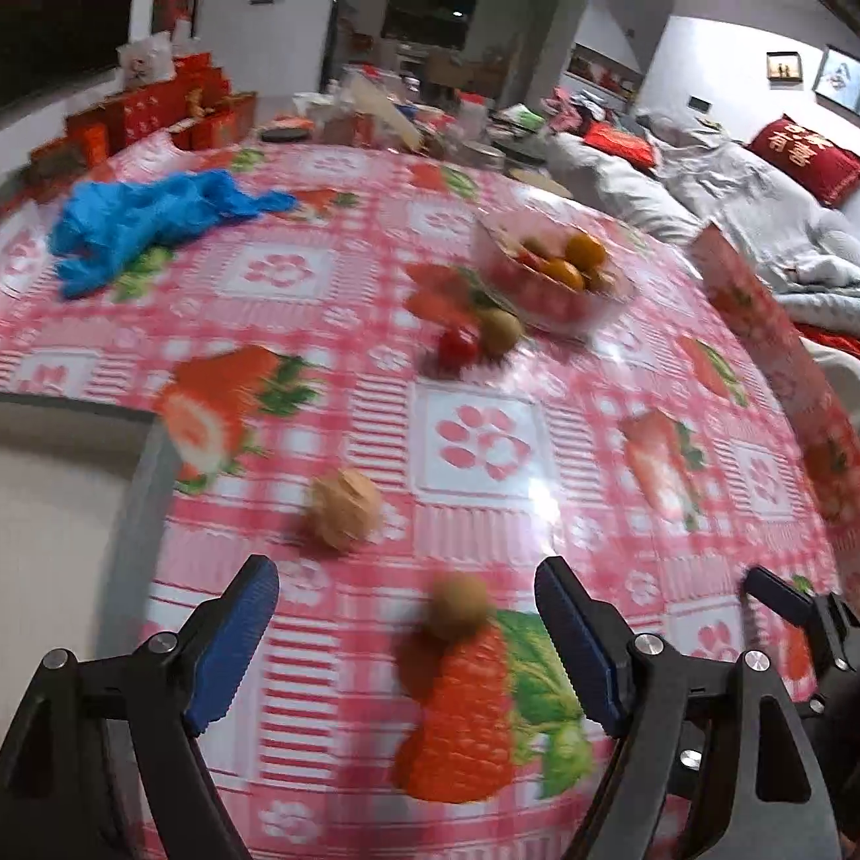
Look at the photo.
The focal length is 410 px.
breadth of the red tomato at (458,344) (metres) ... 0.022
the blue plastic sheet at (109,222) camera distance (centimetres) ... 22.5
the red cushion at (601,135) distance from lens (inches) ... 59.8
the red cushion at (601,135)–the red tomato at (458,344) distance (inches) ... 92.6
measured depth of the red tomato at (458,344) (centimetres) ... 20.8
